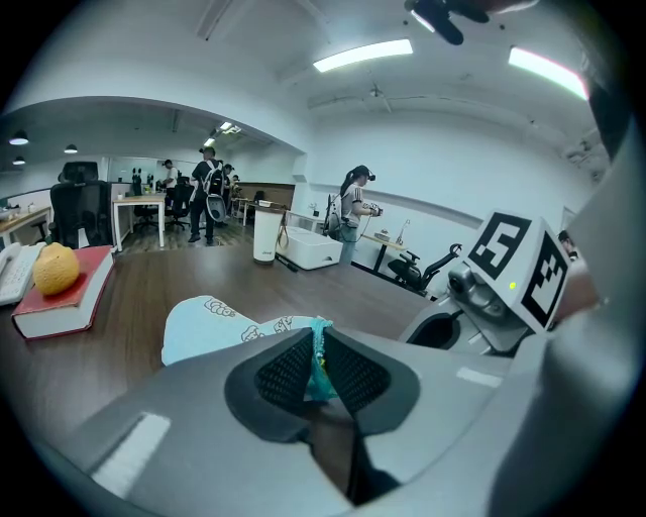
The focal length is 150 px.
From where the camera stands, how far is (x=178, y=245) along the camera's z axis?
1937 millimetres

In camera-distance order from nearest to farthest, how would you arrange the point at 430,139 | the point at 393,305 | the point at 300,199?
the point at 393,305 → the point at 430,139 → the point at 300,199

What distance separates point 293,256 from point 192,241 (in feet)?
9.187

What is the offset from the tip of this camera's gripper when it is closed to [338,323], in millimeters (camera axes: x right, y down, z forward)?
(29, 79, 172)

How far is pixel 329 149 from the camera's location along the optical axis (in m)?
2.856

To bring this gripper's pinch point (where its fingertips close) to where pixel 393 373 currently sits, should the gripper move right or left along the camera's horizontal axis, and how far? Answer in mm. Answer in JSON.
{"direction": "right", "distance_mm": 22}

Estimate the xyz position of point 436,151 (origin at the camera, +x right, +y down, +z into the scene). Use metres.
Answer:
(1.831, -1.630, 1.751)

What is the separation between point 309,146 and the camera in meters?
2.999

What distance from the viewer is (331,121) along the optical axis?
2.708 metres

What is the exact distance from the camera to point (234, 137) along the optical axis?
4.234 metres

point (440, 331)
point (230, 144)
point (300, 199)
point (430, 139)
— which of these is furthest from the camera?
point (230, 144)

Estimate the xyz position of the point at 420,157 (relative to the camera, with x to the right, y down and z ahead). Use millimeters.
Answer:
(1616, -1588, 1919)

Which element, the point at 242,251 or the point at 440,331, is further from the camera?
the point at 242,251

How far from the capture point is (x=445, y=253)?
6.398 feet

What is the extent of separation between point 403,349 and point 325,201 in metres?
3.343

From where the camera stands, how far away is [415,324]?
0.146 m

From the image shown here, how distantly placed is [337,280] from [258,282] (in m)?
0.235

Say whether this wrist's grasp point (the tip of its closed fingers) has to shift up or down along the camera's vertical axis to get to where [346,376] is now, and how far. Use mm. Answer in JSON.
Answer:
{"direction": "down", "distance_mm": 19}

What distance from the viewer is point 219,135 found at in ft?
11.766

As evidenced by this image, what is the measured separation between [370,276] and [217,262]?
0.530 m

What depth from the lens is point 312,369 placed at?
9.9cm

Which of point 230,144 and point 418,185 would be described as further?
point 230,144

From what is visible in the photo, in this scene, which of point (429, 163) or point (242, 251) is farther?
point (429, 163)

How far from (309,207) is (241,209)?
7.872 feet

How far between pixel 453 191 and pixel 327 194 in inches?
91.56

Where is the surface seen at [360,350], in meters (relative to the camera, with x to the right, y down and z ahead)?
(0.021, 0.050, 0.070)

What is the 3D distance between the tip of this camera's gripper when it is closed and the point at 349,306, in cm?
25.2
